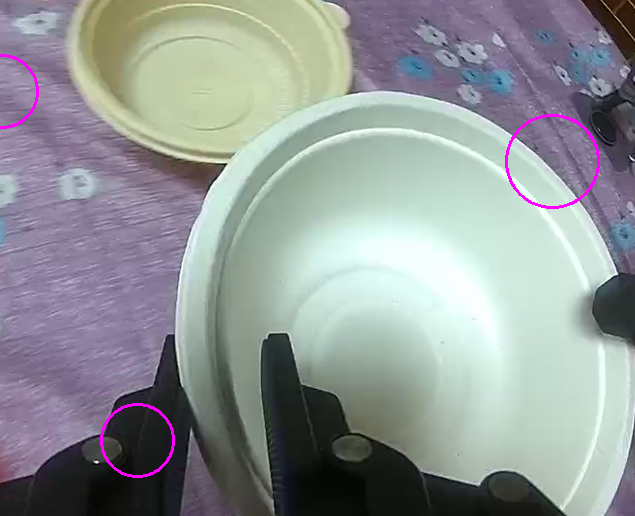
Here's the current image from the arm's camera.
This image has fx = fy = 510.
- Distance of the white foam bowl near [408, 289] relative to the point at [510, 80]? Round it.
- 0.27m or so.
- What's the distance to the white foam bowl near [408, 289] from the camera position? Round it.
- It's 0.18m away.
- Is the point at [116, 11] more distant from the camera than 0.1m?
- Yes
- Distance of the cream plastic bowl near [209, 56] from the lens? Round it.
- Somewhere near 0.29m.
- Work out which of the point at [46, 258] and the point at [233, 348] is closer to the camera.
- The point at [233, 348] is the nearer one.
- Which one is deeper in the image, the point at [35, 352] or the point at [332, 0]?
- The point at [332, 0], it's more distant.
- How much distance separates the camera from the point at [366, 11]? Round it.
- Roughly 0.35m from the viewpoint.
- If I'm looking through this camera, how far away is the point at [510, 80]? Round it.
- The point at [510, 80] sits about 0.37m away.
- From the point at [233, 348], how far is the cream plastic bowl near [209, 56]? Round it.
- Around 0.22m.
